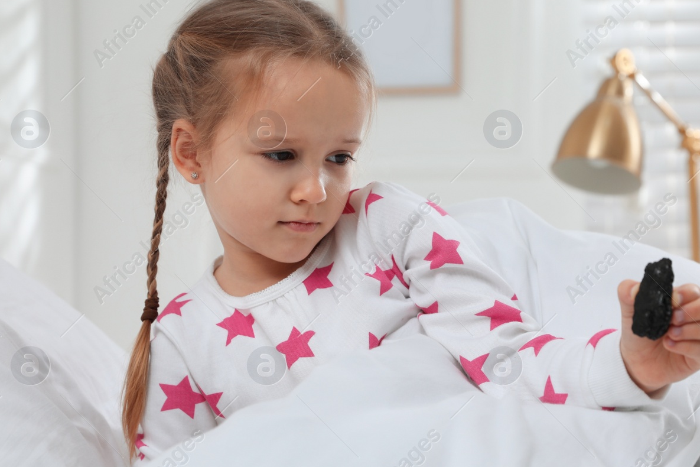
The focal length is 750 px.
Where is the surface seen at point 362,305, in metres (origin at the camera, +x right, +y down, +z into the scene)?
(0.01, 0.08, 0.78)

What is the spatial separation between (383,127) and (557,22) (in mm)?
504

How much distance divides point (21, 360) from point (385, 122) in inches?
49.3

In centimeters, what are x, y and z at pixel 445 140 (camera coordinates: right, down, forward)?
(23, -22, 180)

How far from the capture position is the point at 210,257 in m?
1.77

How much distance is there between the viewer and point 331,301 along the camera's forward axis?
81 centimetres

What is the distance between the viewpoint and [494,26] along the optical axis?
5.94ft

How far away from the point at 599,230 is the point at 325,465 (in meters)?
1.53

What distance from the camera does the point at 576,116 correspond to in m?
1.41

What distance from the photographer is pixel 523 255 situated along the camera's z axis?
2.92 ft

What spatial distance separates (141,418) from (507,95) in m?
1.29

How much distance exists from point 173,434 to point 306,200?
11.5 inches

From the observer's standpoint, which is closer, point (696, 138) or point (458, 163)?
point (696, 138)

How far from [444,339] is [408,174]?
1.12 metres

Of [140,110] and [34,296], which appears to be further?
[140,110]

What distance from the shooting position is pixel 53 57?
170cm

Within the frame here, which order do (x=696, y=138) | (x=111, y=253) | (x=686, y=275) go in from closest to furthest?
1. (x=686, y=275)
2. (x=696, y=138)
3. (x=111, y=253)

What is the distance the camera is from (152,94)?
97 cm

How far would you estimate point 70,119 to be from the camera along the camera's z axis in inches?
69.0

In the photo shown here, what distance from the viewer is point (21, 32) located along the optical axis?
1580 millimetres

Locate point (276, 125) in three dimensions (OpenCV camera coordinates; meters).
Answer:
(-0.07, -0.11, 0.75)

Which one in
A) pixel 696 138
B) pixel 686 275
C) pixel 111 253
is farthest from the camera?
pixel 111 253
